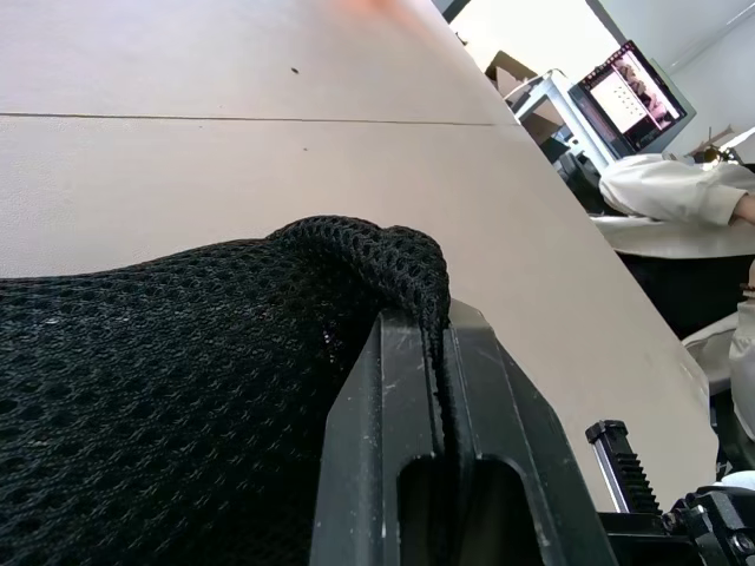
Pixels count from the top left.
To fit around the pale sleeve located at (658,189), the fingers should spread 116 mm.
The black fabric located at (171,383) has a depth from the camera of 80 mm.
